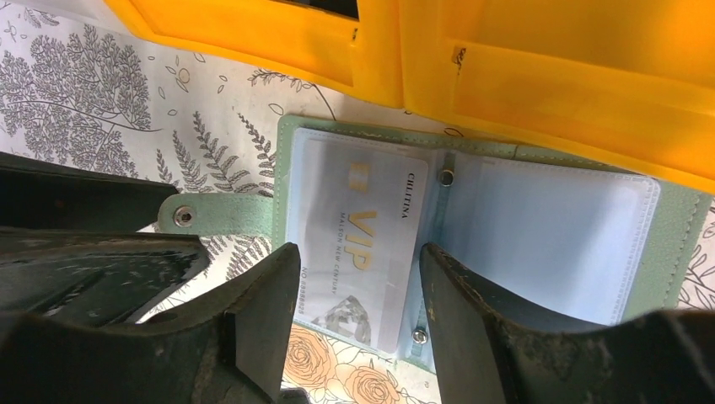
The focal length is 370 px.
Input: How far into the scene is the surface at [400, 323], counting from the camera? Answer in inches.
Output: 6.0 inches
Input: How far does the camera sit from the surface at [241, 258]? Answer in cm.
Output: 19.7 centimetres
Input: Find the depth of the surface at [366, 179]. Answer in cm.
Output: 14.6 centimetres
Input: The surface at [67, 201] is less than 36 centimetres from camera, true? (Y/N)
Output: Y
